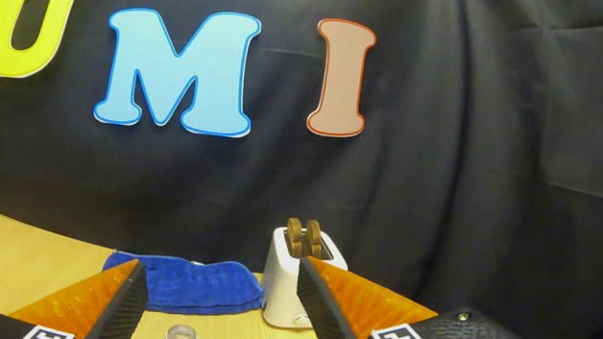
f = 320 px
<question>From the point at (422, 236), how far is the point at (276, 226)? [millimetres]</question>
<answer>Somewhere around 351 millimetres.</answer>
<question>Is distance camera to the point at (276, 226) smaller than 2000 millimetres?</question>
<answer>yes</answer>
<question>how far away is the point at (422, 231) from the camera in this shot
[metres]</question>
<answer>It's roughly 0.679 metres from the lens.</answer>
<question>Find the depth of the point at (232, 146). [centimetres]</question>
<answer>That's 60.1 centimetres.</answer>
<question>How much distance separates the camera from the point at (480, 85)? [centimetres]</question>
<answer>62.4 centimetres from the camera.</answer>
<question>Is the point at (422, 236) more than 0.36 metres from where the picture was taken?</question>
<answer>yes</answer>
